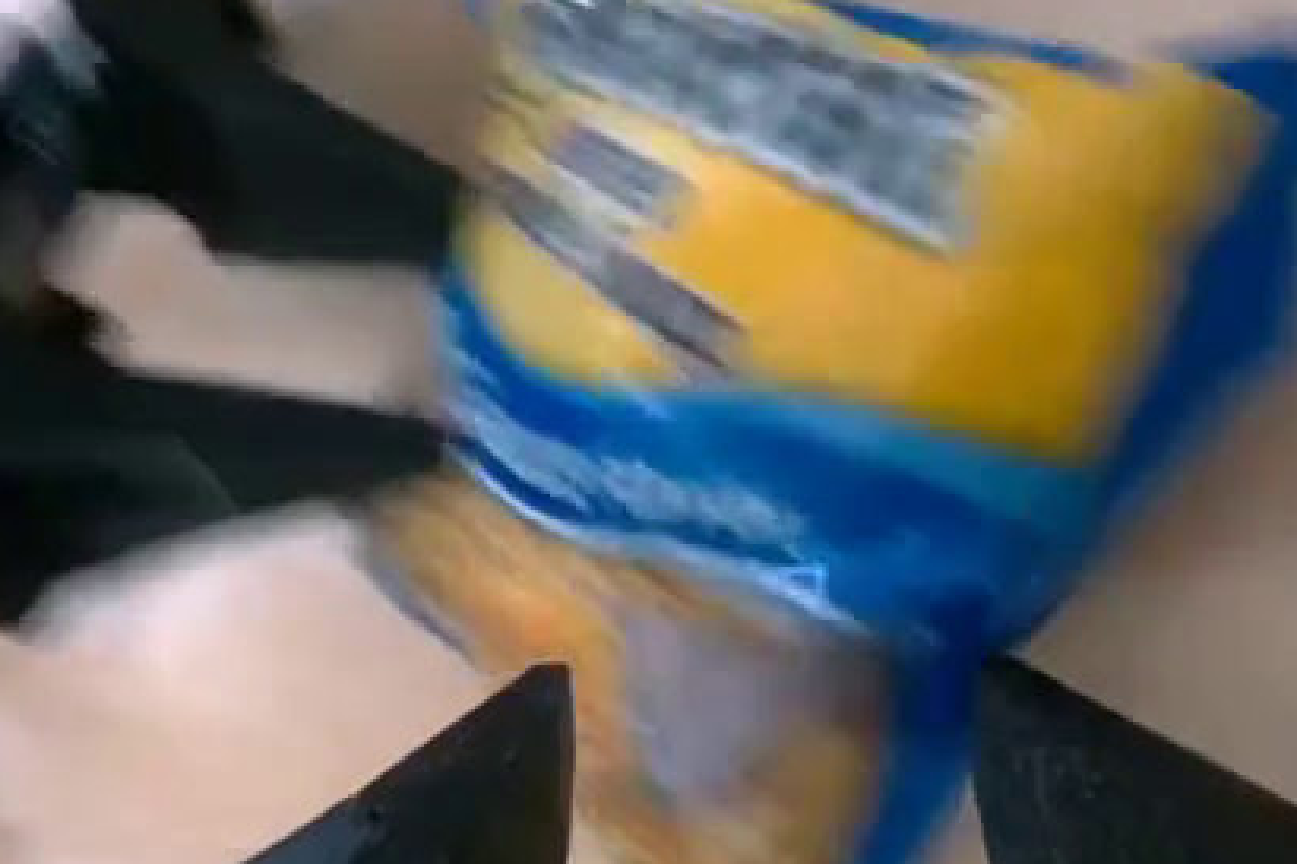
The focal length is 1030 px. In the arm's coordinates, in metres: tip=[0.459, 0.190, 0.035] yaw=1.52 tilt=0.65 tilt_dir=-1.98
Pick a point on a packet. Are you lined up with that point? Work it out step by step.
Packet: pixel (877, 267)
Going straight down, the gripper lands at: (780, 701)
Gap right in the picture ≈ 0.009 m
Gap up in the picture ≈ 0.046 m
Picture right, in the arm's axes = (cos(yaw), sin(yaw)) = (cos(1.52), sin(1.52)) = (0.051, 0.999)
Picture up, in the arm's axes = (-sin(yaw), cos(yaw)) = (-0.999, 0.051)
Move = gap right * picture right + gap up * picture up = 0.009 * (0.051, 0.999) + 0.046 * (-0.999, 0.051) = (-0.045, 0.011) m
Target = tip + move = (0.459, 0.190) + (-0.045, 0.011) = (0.414, 0.201) m
Length of the move = sqrt((-0.045)^2 + 0.011^2) = 0.046 m
Lined up (within 0.02 m)? 0.046 >= 0.02, so no
